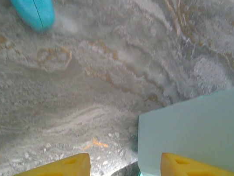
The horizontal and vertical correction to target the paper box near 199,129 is 3.8 centimeters right and 2.0 centimeters up.
